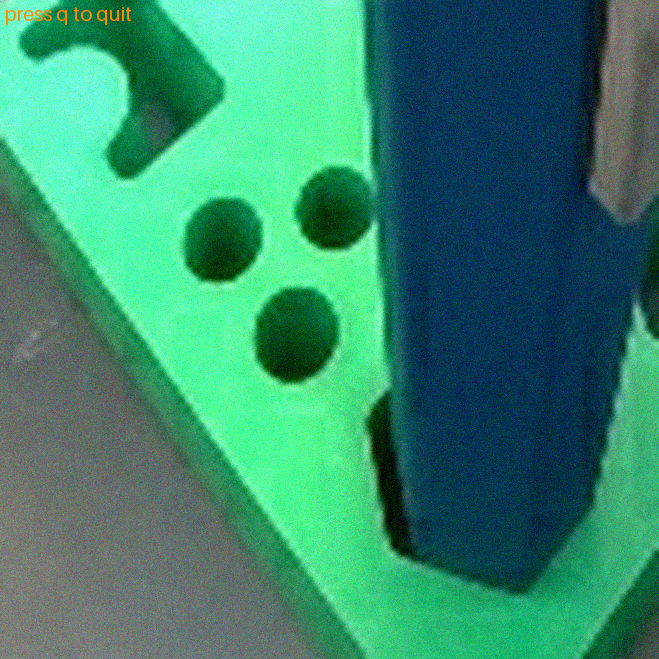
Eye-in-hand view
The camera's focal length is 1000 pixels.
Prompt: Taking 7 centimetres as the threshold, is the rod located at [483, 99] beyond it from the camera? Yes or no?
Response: yes

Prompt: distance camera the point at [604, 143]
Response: 12.8 centimetres

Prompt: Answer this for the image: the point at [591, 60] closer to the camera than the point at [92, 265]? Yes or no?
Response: yes

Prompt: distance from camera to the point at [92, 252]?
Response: 28.1 centimetres

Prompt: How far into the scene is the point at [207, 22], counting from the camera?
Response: 31.2 centimetres

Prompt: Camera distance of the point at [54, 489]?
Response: 31.1 centimetres

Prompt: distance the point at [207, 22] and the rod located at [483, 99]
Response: 19.5 centimetres

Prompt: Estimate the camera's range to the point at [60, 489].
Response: 31.1 centimetres

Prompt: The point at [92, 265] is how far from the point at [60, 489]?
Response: 6.0 centimetres

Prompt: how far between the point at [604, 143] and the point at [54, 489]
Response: 22.3 centimetres

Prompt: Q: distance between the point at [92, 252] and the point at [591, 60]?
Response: 18.6 centimetres

